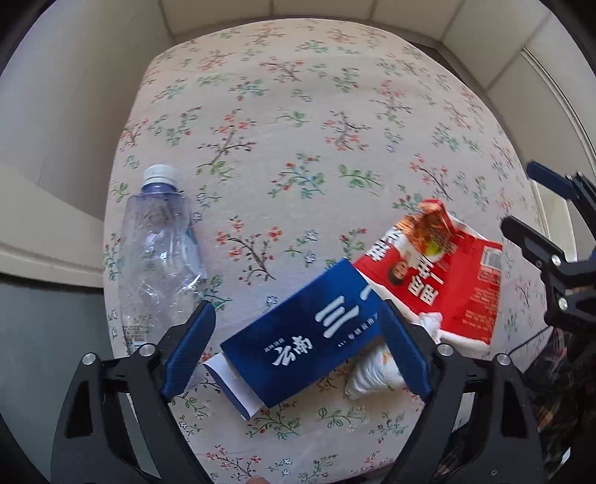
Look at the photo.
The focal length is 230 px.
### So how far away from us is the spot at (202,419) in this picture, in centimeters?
14.9

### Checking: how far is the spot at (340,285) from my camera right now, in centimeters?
14.1

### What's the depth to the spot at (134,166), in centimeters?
19.3

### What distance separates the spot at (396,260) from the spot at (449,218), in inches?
2.3

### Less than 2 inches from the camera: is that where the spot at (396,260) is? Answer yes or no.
no

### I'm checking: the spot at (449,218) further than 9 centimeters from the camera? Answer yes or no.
yes

